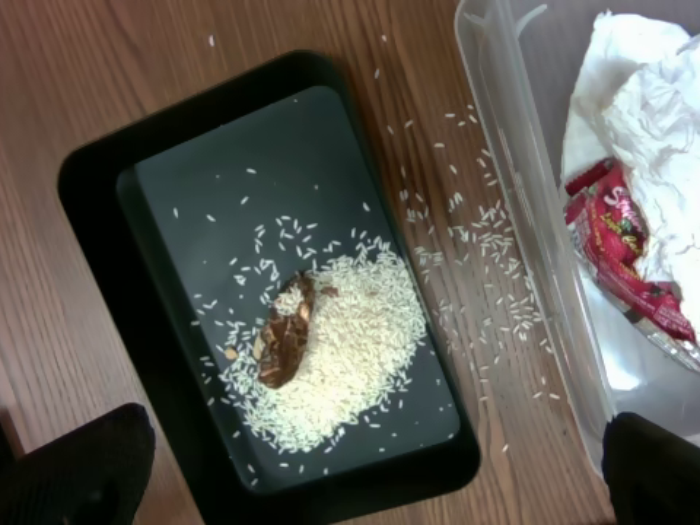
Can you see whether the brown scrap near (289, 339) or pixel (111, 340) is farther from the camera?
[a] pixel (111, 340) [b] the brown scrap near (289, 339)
a

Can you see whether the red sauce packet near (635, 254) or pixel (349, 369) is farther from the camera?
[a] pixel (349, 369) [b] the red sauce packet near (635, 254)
a

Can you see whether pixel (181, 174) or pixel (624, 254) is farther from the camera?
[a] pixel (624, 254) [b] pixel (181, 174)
b

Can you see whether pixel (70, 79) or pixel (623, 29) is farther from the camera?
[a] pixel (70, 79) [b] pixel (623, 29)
a

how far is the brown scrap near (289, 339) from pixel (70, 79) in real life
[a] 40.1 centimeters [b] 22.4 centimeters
b

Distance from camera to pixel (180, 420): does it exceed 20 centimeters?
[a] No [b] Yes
b

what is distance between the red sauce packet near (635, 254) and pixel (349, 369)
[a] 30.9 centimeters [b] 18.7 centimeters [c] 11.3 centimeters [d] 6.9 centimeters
b

